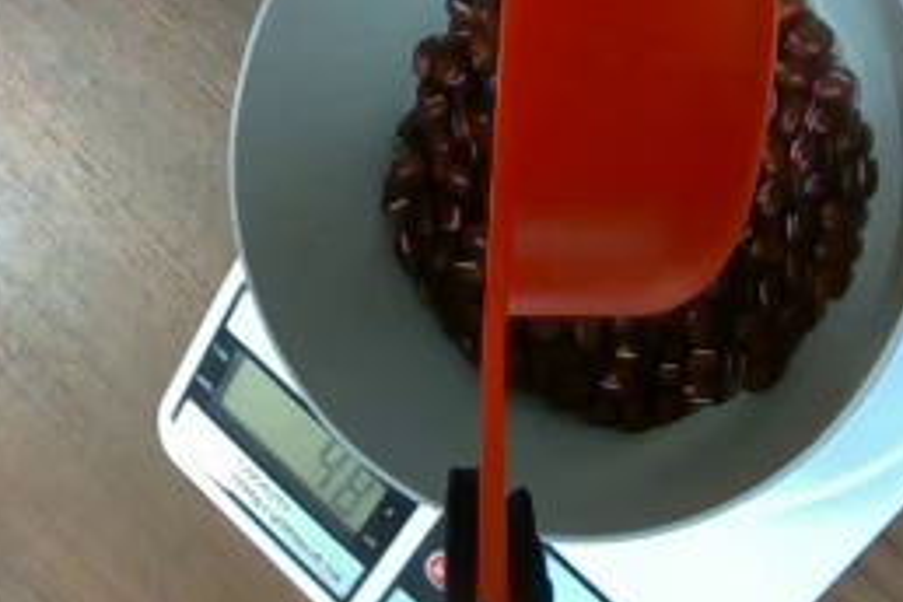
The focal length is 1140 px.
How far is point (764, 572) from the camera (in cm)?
23.8
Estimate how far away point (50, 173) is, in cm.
33.1
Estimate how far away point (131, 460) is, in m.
0.328
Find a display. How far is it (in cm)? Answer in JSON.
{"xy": [271, 414], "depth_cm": 28.6}
